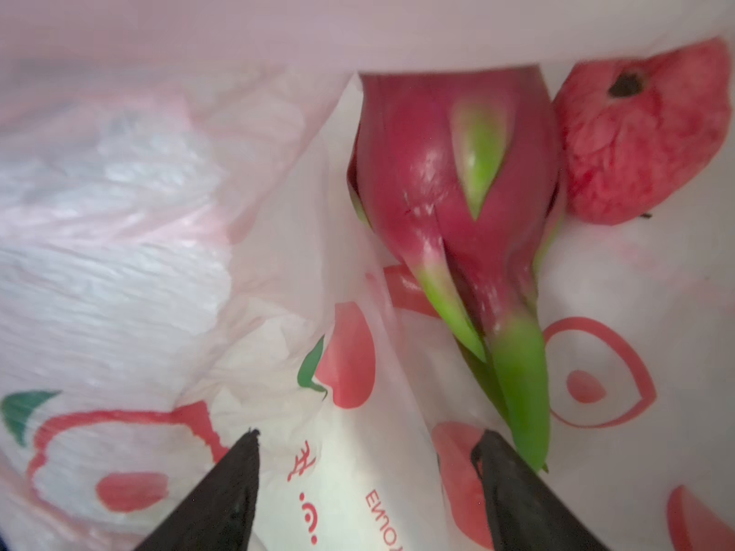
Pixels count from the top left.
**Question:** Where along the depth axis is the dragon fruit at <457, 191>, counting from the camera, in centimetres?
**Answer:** Depth: 10.0 centimetres.

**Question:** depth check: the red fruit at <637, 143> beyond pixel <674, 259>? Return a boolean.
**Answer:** False

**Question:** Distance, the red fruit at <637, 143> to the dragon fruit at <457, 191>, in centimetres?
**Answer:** Looks like 7.6 centimetres.

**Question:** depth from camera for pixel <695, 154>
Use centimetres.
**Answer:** Roughly 11.1 centimetres from the viewpoint.

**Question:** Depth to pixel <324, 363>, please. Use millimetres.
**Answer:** Around 179 millimetres.

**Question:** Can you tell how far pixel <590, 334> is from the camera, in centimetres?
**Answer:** I'd say 14.9 centimetres.

